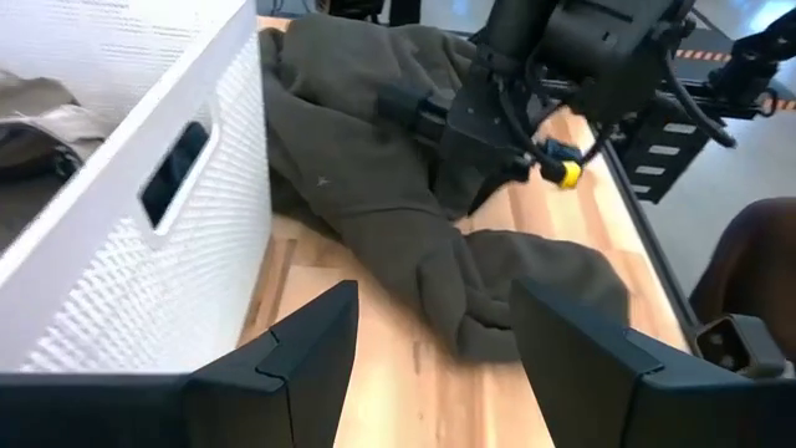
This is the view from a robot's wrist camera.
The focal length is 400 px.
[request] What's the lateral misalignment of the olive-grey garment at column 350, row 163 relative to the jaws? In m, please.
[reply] Probably 0.056 meters left.
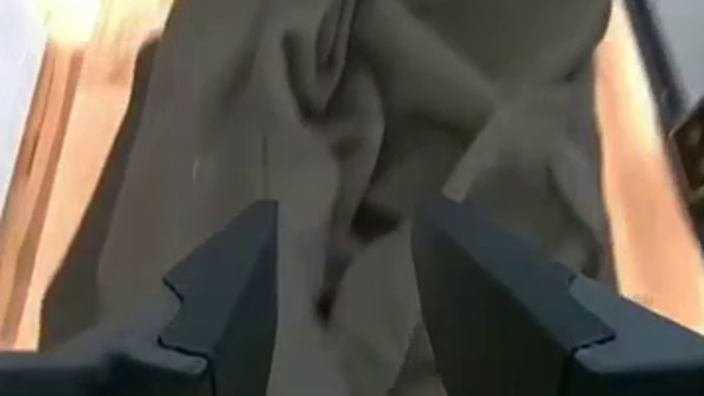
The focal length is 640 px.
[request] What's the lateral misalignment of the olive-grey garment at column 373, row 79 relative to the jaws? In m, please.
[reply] Probably 0.034 meters right.
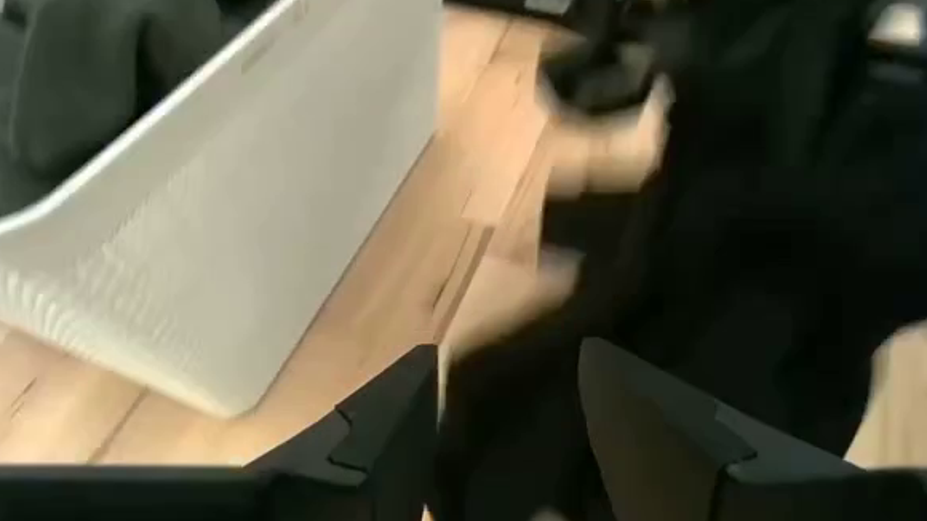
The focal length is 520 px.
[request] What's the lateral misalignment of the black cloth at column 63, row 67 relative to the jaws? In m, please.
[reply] Probably 0.182 meters left.
